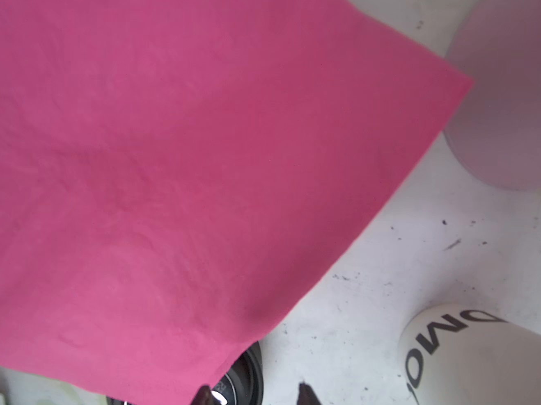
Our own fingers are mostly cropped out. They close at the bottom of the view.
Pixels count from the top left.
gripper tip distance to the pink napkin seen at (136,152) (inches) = 4.3
